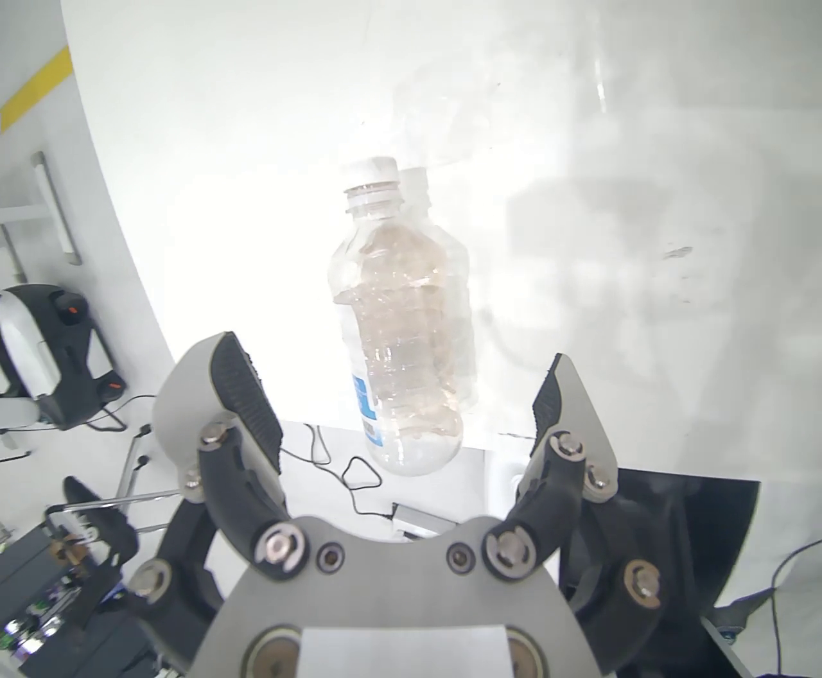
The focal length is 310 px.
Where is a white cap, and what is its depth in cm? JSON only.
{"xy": [372, 170], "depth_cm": 14.3}
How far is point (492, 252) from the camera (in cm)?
18.2
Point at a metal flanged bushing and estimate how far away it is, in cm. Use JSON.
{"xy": [512, 551], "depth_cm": 5.8}
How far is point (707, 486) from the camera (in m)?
0.528
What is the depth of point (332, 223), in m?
0.208
